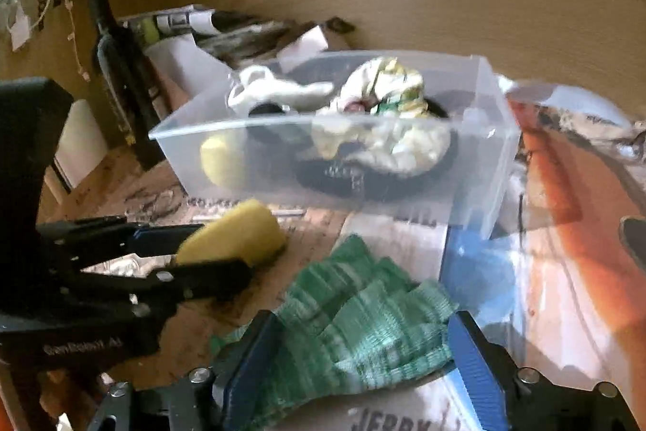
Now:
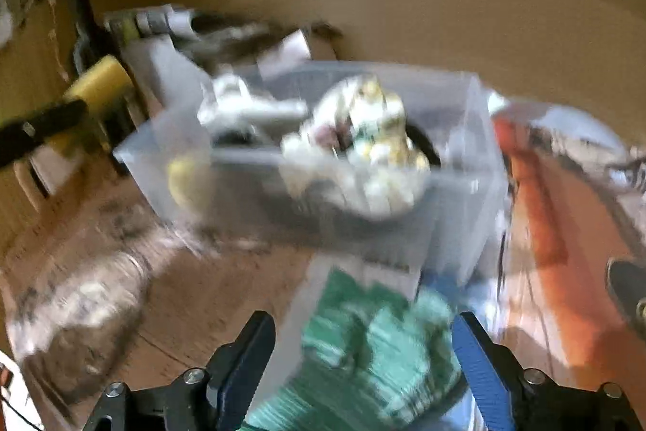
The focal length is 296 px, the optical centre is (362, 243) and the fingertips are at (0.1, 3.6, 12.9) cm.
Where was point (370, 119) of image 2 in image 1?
[393, 91]
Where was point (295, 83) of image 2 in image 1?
[315, 72]
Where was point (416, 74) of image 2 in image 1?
[429, 59]
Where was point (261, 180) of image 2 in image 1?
[293, 152]
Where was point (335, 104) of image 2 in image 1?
[361, 80]
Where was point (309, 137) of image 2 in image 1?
[338, 107]
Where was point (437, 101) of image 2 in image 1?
[449, 84]
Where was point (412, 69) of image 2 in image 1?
[425, 54]
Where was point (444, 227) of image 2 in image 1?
[465, 187]
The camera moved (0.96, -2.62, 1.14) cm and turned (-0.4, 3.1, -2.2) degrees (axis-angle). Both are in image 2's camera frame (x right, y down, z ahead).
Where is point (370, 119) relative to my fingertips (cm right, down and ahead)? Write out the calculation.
Match in image 1: (393, 91)
Lens distortion: too large to triangulate
Estimated depth: about 16.1 cm
Right of the camera: about 0.4 cm
Down from the camera: about -7.2 cm
Offset = (right, down, depth) - fingertips = (0.4, -7.2, 16.1) - (0.1, 3.6, 12.9) = (0.3, -10.8, 3.2) cm
Between the fingers? no
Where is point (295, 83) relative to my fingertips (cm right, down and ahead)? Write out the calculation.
Match in image 1: (315, 72)
Lens distortion: too large to triangulate
Estimated depth: about 26.0 cm
Right of the camera: about -6.8 cm
Down from the camera: about -16.0 cm
Offset = (right, down, depth) - fingertips = (-6.8, -16.0, 26.0) - (0.1, 3.6, 12.9) = (-6.9, -19.6, 13.1) cm
Between the fingers? no
